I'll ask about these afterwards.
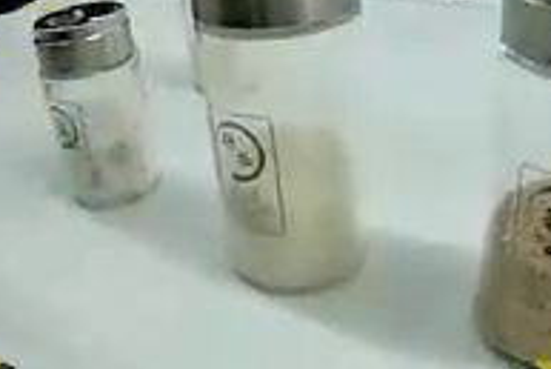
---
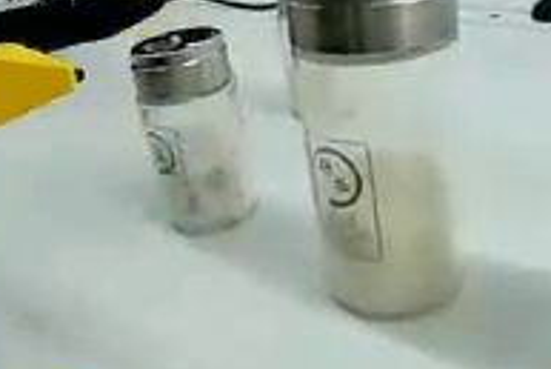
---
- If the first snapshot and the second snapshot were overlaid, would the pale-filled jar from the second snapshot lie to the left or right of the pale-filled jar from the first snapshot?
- right
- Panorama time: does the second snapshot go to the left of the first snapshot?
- yes
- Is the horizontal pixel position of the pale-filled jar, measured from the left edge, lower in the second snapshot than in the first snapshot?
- no
